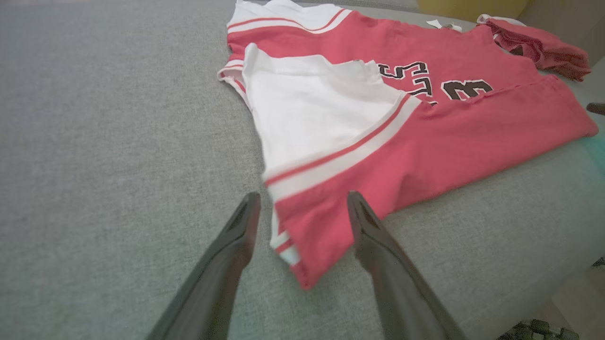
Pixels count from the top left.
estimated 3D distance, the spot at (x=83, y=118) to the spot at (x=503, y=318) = 0.31 metres
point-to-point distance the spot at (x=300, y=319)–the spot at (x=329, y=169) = 0.08 metres
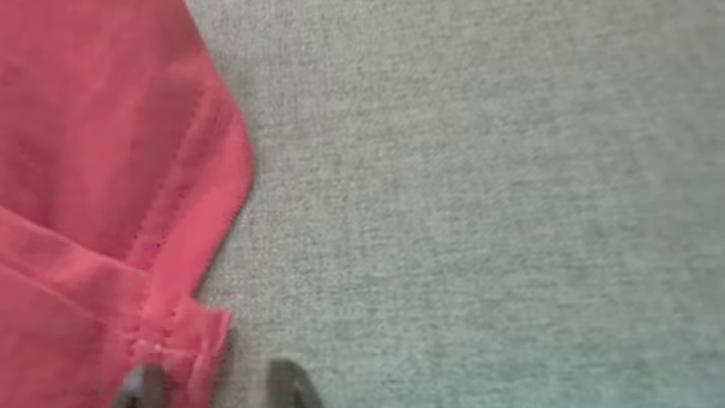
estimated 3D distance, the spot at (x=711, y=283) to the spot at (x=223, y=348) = 0.08 metres
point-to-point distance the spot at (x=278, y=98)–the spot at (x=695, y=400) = 0.10 metres
